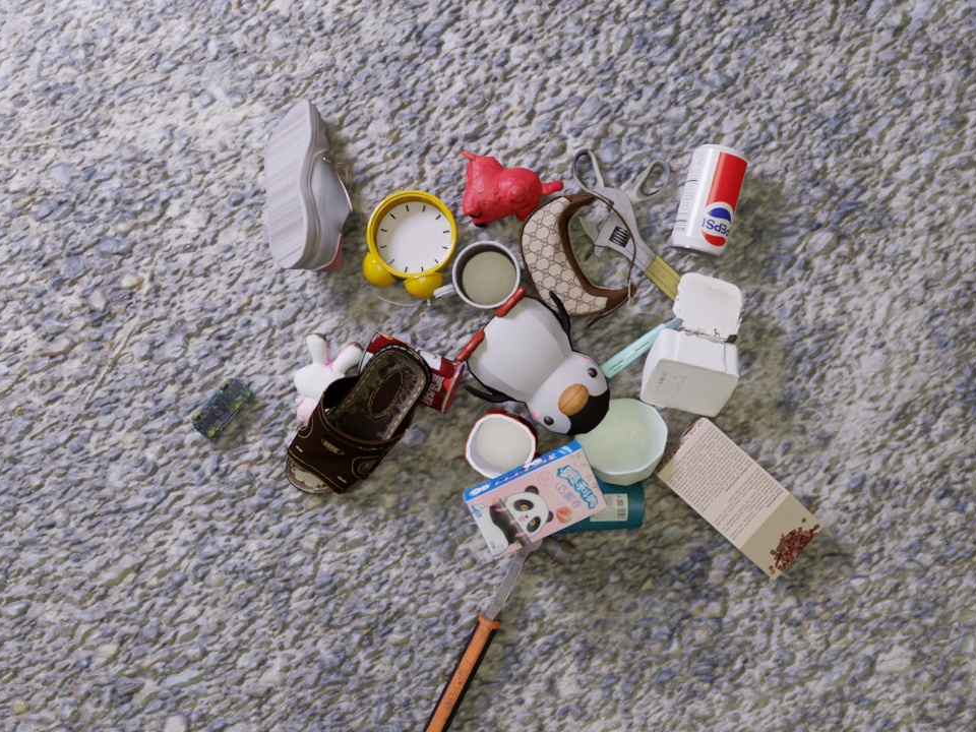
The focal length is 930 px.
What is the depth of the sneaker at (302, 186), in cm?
119.3
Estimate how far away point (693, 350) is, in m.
1.119
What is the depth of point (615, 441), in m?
1.153
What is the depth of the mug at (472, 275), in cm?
118.9
